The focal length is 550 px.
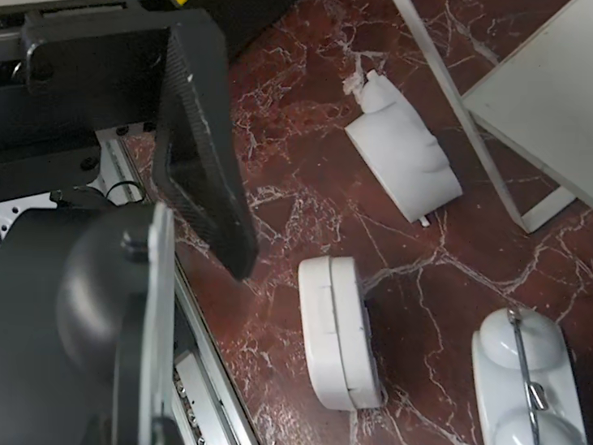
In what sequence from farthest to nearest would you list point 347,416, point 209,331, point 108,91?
point 209,331
point 347,416
point 108,91

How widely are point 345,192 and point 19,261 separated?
44.2cm

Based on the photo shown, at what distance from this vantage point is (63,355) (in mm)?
107

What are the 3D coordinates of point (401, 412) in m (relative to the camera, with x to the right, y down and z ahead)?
(0.066, 0.124, 0.461)

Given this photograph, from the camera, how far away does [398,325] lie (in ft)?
1.590

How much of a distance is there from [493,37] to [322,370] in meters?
0.319

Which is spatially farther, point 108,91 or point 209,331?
point 209,331

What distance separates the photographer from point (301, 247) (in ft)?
1.779

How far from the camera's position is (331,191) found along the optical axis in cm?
55.1

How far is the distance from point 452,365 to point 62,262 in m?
0.385

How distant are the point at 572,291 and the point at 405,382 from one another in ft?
0.404

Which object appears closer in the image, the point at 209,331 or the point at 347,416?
the point at 347,416

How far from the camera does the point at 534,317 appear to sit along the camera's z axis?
1.177 feet

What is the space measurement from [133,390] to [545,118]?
0.915 ft

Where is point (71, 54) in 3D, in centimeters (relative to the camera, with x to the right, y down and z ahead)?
(-7.3, -5.1, 16.6)

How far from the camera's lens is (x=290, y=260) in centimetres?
54.3

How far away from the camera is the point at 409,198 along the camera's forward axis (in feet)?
1.487

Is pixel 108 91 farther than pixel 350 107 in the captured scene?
No

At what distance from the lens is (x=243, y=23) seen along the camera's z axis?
63.2cm

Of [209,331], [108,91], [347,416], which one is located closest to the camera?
[108,91]

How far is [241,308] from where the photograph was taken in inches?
21.44

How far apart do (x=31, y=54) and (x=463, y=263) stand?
38.9 cm

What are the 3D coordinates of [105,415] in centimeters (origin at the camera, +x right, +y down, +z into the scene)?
(-3.7, 3.5, 10.6)
